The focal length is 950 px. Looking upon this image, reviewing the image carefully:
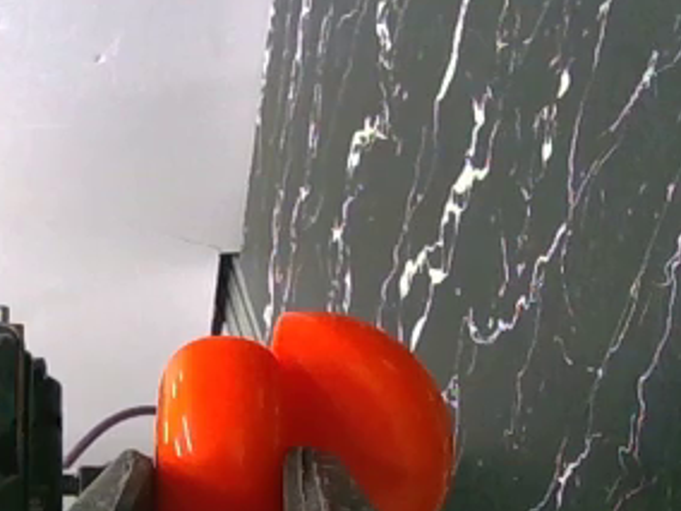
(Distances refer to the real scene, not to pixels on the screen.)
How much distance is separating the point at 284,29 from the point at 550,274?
416 mm

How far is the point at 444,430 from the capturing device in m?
0.161

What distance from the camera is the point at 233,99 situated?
776 mm

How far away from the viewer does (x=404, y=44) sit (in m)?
0.458

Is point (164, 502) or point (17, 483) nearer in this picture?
point (164, 502)

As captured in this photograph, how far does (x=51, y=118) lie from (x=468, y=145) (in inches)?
18.21

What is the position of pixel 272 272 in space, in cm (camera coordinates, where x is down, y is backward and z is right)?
(1.4, -70.3, -5.2)

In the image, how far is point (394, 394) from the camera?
15.5 centimetres

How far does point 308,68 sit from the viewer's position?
62.3 cm

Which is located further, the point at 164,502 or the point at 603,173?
the point at 603,173

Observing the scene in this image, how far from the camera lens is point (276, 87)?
2.308 ft

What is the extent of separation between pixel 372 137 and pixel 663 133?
0.239 m

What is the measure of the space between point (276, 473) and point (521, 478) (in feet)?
0.691

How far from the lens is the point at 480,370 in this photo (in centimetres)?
36.5

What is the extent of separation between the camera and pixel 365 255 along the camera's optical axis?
1.636 ft

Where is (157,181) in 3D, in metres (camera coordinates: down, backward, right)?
(-0.061, -0.792, -0.154)

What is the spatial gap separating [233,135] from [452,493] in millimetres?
470

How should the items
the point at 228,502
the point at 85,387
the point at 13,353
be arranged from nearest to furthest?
1. the point at 228,502
2. the point at 13,353
3. the point at 85,387

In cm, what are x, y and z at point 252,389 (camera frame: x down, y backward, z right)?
(2.0, -13.9, -1.3)

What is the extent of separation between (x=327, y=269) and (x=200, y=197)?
0.275 meters

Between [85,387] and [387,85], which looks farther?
[85,387]

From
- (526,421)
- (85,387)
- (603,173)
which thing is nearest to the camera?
(603,173)

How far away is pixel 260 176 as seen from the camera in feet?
2.457
